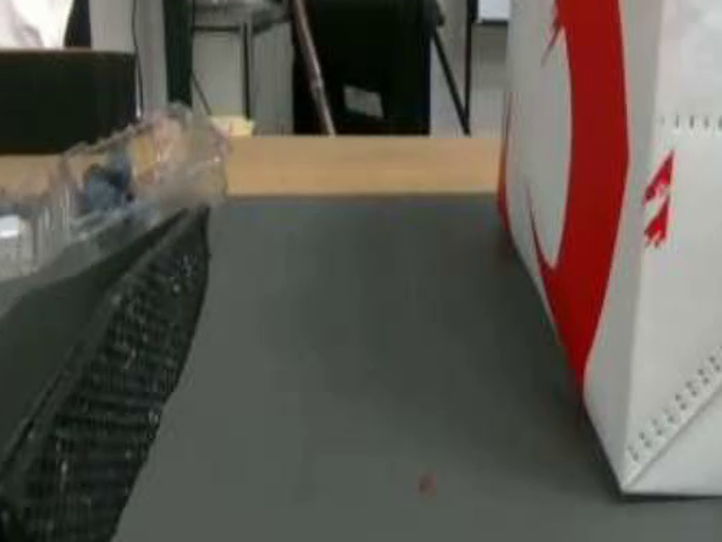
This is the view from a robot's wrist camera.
[request] the point at 307,152 further than 200 cm from cam
Yes or no?
[reply] no
[request] I'd like the distance from the camera to the point at 72,192. (in cm) Leave out the unit.
[reply] 51.5
[request] Depth check: which is nearer the camera, the point at 222,516 or the point at 237,67?
[reply] point at 222,516
[request] What's the depth of the point at 620,411 in this frame (cm)? Leave out the unit.
[reply] 23.0
[request] How far from the camera would you say the point at 565,270 is (cm)? Leave out the unit.
[reply] 28.8
[request] Where along the depth axis is the point at 428,415, counting from the camera (cm)? Leave out the unit.
[reply] 28.5
[request] Report the point-to-point distance between the point at 620,411 and the point at 307,152. (in cm) Leave out the unit.
[reply] 54.6
